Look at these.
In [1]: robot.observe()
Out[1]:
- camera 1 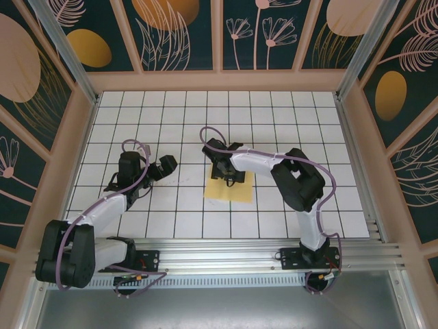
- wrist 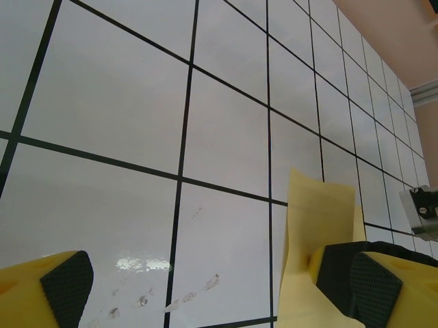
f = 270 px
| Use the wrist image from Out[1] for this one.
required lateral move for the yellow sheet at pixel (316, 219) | Right. |
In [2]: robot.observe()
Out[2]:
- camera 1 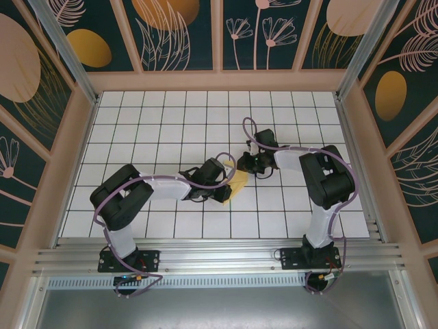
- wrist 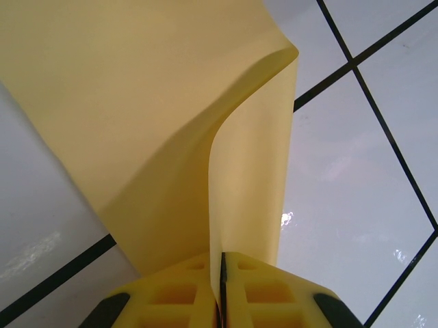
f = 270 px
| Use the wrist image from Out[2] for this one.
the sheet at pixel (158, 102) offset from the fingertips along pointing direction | 0.9 inches. |
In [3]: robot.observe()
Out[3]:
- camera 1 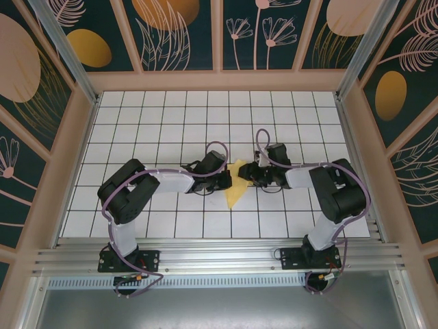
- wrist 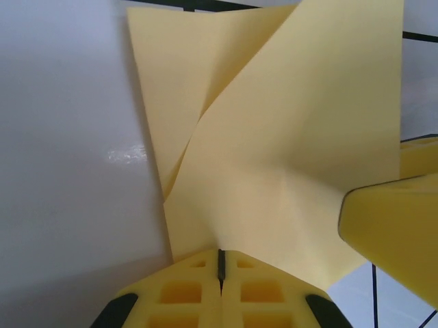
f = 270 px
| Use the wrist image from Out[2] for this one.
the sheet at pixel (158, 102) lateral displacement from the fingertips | Left: 0.9 inches. |
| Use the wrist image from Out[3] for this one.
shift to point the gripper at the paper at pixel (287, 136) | Right: 1.1 inches, up: 1.3 inches. |
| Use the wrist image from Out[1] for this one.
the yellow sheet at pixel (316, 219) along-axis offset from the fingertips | 6.8 inches. |
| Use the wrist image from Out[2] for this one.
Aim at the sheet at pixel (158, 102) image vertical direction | Up. |
